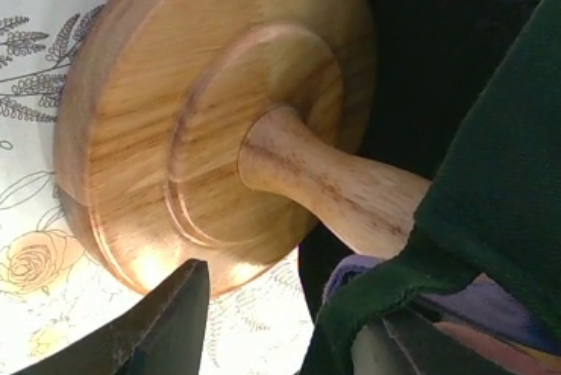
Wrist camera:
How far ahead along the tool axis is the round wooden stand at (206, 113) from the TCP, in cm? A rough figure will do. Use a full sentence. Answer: For the fingertips to be even with the round wooden stand at (206, 113), the arm must advance 7 cm.
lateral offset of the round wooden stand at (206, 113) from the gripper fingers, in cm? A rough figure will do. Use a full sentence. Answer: Measured left/right from the fingertips, the round wooden stand at (206, 113) sits 2 cm left.
